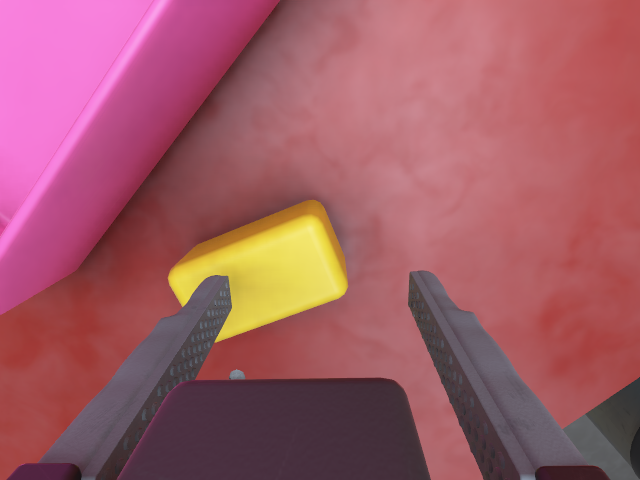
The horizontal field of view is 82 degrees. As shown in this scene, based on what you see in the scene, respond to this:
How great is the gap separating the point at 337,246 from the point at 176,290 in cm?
9.0

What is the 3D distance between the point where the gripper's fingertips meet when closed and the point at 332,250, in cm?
2.8

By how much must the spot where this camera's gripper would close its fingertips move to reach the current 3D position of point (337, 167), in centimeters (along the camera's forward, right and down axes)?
(5.3, 1.1, -6.6)

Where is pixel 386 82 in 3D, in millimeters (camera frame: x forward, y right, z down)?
(205, 37, -88)

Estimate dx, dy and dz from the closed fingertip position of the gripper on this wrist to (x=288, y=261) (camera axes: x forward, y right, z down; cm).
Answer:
(1.8, -1.5, -1.2)

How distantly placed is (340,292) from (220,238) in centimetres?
7.9

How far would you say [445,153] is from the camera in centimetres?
21.6

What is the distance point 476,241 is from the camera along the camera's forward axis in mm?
232

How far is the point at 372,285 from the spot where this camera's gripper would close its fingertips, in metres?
0.084

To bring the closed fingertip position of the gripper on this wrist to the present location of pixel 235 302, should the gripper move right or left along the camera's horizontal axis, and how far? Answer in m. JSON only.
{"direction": "left", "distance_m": 0.044}

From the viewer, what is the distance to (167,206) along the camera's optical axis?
22.9 cm

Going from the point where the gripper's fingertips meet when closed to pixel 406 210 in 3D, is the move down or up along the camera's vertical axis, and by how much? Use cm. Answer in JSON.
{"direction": "up", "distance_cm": 4.1}

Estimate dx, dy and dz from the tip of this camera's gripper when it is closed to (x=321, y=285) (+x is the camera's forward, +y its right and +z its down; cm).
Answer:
(2.2, 0.1, 0.1)

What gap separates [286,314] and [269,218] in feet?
0.184

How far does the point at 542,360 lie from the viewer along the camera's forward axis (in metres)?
0.258

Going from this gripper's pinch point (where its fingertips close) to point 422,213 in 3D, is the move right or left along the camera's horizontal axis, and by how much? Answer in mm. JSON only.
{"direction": "right", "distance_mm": 64}

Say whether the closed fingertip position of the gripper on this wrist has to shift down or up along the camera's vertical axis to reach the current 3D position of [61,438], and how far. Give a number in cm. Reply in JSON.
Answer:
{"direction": "down", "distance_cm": 2.1}

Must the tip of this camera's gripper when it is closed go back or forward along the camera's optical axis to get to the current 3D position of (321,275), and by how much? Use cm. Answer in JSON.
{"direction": "forward", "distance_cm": 2.0}

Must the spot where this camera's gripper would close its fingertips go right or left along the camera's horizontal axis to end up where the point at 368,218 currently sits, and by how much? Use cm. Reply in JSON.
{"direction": "right", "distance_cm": 3.1}

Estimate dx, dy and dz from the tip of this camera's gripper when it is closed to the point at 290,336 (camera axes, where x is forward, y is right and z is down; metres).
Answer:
(0.090, -0.020, 0.045)
